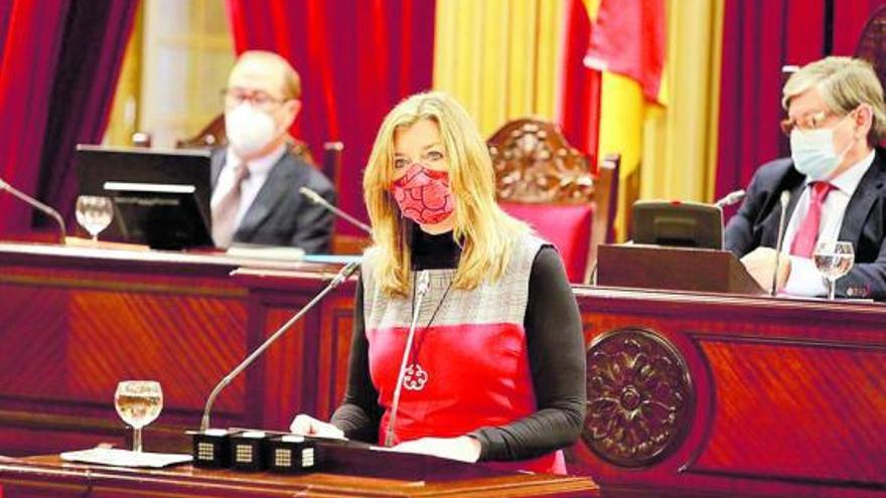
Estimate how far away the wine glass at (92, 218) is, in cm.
1162.5
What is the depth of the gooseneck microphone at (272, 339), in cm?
663.7
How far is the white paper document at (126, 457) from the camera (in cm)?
592.6
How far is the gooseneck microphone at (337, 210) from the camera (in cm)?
1119.5
